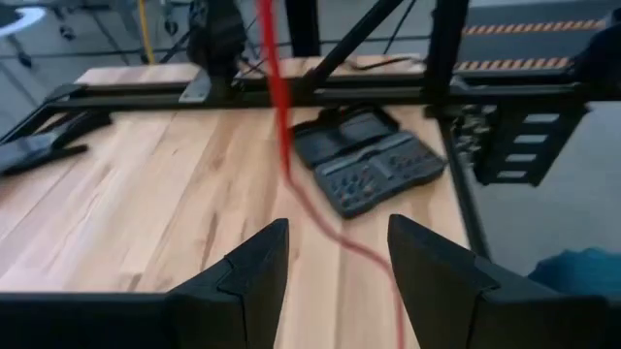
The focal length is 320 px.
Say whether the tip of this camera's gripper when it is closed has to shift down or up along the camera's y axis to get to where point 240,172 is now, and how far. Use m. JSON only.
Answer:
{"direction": "up", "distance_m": 0.027}

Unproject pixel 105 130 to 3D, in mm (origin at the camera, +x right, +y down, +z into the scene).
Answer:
(-380, -86, 569)

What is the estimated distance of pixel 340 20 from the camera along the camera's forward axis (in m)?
2.684

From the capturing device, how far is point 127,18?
8.083ft

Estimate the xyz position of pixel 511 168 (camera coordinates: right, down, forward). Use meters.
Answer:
(0.372, -0.017, 0.583)

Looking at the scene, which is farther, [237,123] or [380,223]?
[237,123]

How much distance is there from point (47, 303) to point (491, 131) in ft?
2.058

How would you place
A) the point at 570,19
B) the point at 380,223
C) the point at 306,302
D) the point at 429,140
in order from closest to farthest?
1. the point at 306,302
2. the point at 380,223
3. the point at 429,140
4. the point at 570,19

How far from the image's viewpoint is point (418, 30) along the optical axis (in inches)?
95.39

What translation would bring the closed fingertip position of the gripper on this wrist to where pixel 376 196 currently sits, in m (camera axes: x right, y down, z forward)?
(0.068, 0.004, 0.276)

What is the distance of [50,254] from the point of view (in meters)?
0.390

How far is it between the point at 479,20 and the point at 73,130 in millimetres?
2702

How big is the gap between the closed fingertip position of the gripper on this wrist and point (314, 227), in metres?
0.275

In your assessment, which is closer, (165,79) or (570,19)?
(165,79)

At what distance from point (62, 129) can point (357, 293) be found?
58.9cm

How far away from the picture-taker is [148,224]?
0.410 m

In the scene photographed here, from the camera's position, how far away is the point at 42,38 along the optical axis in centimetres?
302.7

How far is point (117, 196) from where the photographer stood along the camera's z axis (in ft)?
1.479

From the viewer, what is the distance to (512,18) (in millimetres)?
2323

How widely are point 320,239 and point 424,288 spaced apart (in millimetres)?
294

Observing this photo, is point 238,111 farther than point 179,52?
No

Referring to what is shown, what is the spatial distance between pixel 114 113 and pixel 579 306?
715 mm

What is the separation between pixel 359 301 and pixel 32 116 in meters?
0.686

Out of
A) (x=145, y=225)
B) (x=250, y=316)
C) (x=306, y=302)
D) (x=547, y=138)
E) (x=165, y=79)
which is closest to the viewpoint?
(x=250, y=316)

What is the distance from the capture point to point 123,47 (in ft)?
8.831

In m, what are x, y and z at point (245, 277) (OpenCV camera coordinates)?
(-0.014, 0.020, 0.063)

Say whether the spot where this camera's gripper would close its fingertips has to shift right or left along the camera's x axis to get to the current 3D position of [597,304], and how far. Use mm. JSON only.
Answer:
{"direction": "right", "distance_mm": 24}
